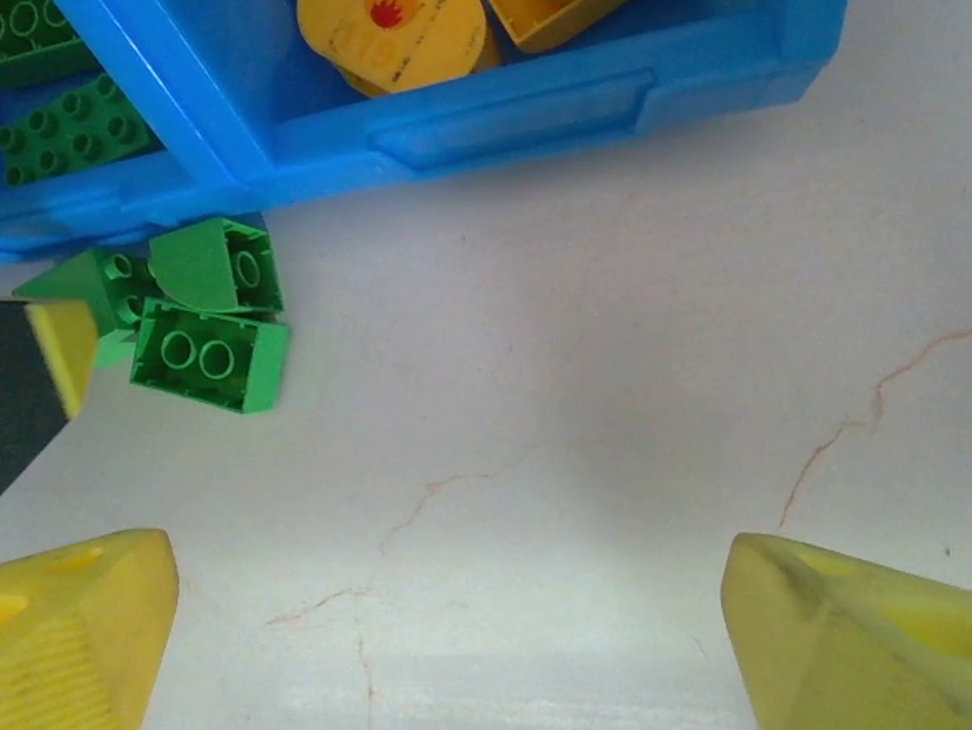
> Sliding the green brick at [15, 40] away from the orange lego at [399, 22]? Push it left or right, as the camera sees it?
left
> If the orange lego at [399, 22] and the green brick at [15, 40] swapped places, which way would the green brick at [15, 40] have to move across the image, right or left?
right
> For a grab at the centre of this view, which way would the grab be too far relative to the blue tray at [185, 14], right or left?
right
